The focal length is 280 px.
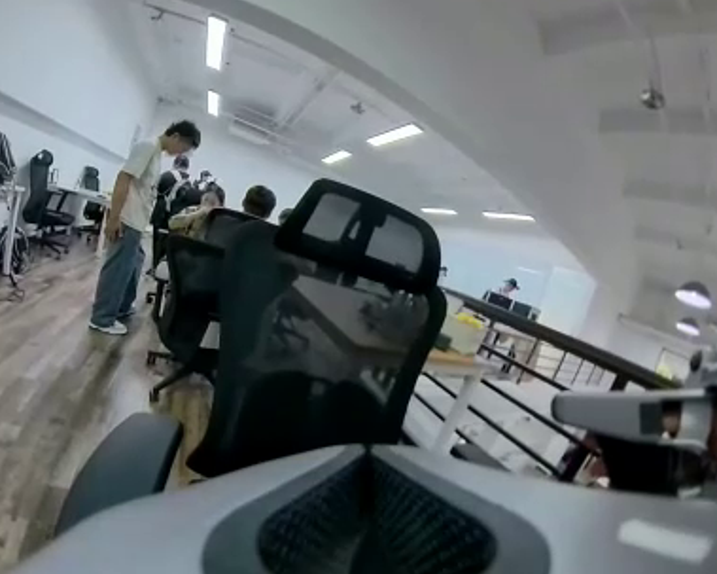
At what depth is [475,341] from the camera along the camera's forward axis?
4.276 feet

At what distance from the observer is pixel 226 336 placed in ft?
1.71

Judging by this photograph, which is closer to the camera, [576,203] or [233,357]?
[233,357]

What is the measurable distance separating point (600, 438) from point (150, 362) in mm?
2008

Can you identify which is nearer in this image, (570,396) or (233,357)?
(570,396)

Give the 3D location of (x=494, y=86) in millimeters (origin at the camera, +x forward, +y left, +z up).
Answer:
(1952, -1108, 1662)

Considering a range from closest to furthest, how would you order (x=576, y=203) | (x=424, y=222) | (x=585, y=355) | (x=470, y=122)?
(x=424, y=222)
(x=585, y=355)
(x=470, y=122)
(x=576, y=203)

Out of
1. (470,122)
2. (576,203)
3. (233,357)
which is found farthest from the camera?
(576,203)

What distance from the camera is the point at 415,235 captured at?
0.63 metres

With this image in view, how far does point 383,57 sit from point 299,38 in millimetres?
520

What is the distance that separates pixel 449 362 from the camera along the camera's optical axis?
1116mm

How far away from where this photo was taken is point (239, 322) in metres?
0.53

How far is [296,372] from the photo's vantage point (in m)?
0.57

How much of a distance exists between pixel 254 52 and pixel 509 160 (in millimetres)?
3716

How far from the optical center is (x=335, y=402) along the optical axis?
0.60 meters

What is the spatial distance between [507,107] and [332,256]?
98.13 inches

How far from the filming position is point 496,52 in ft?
6.09

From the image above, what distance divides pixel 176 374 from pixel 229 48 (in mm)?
4426

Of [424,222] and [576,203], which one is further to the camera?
[576,203]

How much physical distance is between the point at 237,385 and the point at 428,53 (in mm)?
2245

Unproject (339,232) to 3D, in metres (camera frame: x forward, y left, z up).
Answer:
(0.579, 0.039, 0.113)

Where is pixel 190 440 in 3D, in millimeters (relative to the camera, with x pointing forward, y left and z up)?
(1096, 777, -698)

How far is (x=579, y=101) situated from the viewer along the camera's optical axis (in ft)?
7.98
